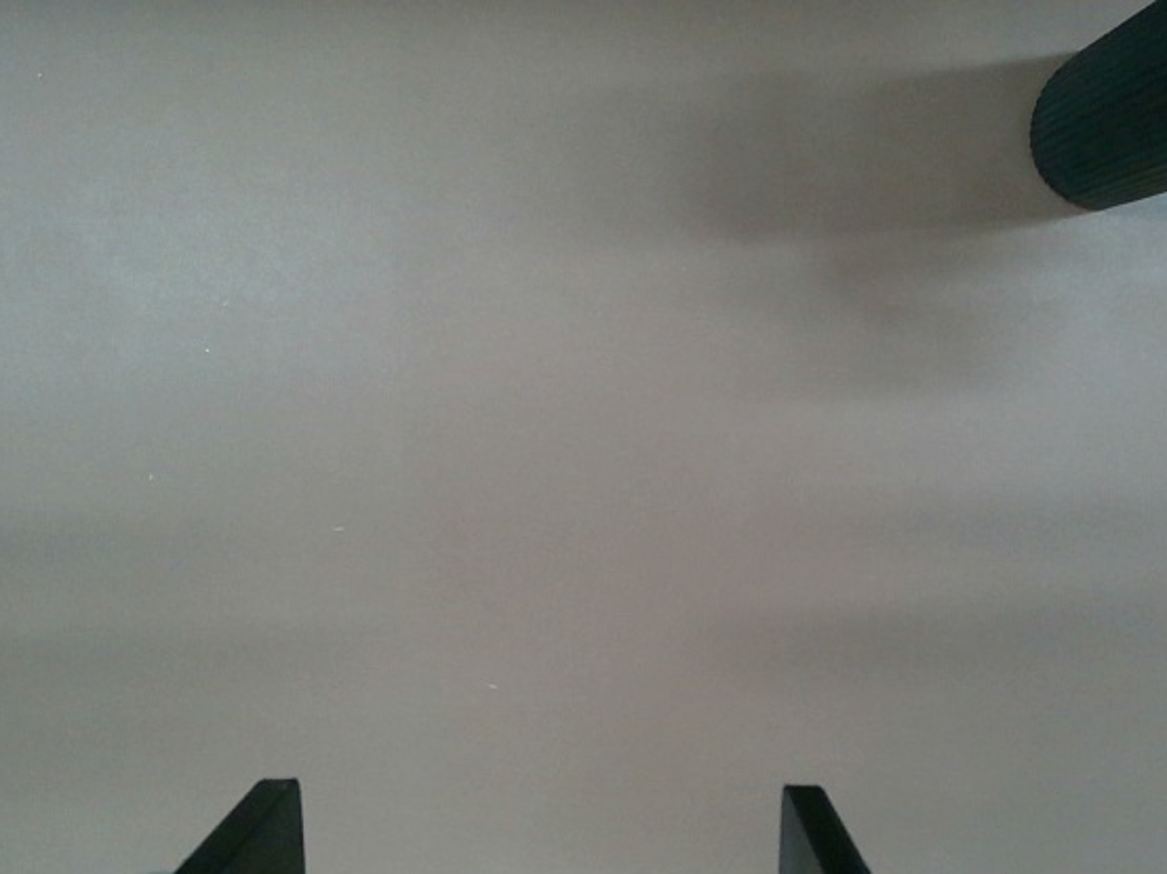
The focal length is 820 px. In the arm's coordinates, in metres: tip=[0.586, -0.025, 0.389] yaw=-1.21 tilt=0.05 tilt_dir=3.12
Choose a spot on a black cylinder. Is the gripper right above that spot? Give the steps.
Black cylinder: at (1161, 106)
Going straight down, the gripper lands at: (591, 504)
Offset right in the image ≈ 0.274 m
Offset up in the image ≈ 0.207 m
Image right, in the arm's axes = (cos(yaw), sin(yaw)) = (cos(-1.21), sin(-1.21)) = (0.353, -0.936)
Image up, in the arm's axes = (-sin(yaw), cos(yaw)) = (0.936, 0.353)
Move = offset right · image right + offset up · image up = 0.274 · (0.353, -0.936) + 0.207 · (0.936, 0.353) = (0.290, -0.183) m
Target = tip + move = (0.586, -0.025) + (0.290, -0.183) = (0.876, -0.208) m
Length of the move = √(0.290² + (-0.183)²) = 0.343 m
Lined up (within 0.02 m)? 0.343 ≥ 0.02, so no
